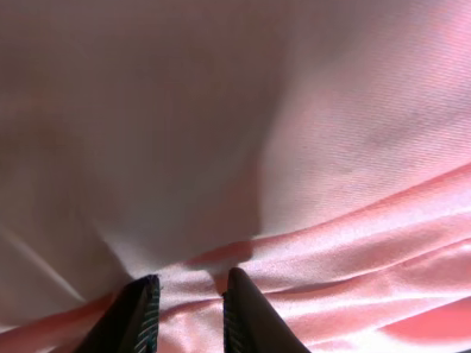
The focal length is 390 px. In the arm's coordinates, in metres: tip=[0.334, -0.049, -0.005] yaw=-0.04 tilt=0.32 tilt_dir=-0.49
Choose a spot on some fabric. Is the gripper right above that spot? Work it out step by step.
Fabric: pixel (107, 109)
Going straight down, the gripper lands at: (169, 256)
Error right in the picture: about -0.013 m
Error up in the picture: about 0.047 m
Picture right, in the arm's axes = (cos(yaw), sin(yaw)) = (cos(-0.04), sin(-0.04)) = (0.999, -0.040)
Picture up, in the arm's axes = (-sin(yaw), cos(yaw)) = (0.040, 0.999)
Move = error right * picture right + error up * picture up = -0.013 * (0.999, -0.040) + 0.047 * (0.040, 0.999) = (-0.011, 0.047) m
Target = tip + move = (0.334, -0.049) + (-0.011, 0.047) = (0.323, -0.002) m
Length of the move = sqrt((-0.011)^2 + 0.047^2) = 0.048 m
Lined up (within 0.02 m)? 0.048 >= 0.02, so no
